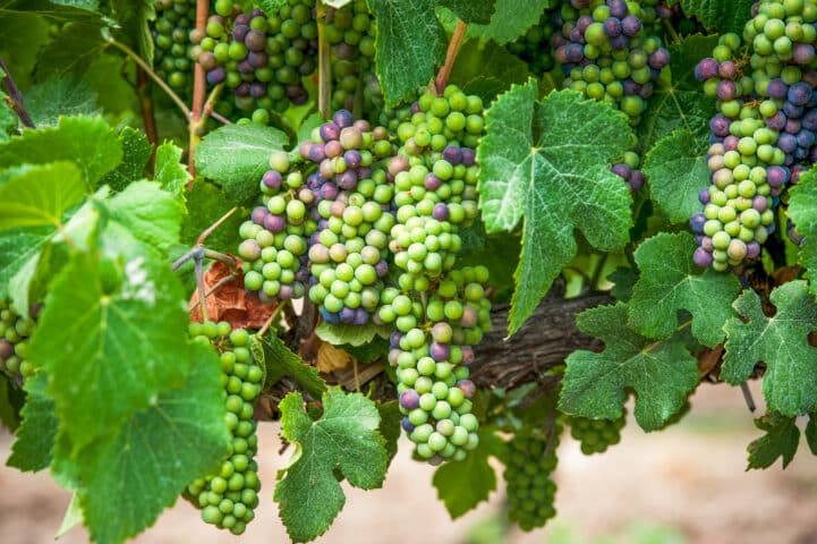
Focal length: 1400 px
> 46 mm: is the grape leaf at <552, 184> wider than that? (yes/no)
Yes.
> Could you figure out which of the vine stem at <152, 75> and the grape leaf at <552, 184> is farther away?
vine stem
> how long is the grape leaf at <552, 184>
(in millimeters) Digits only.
141
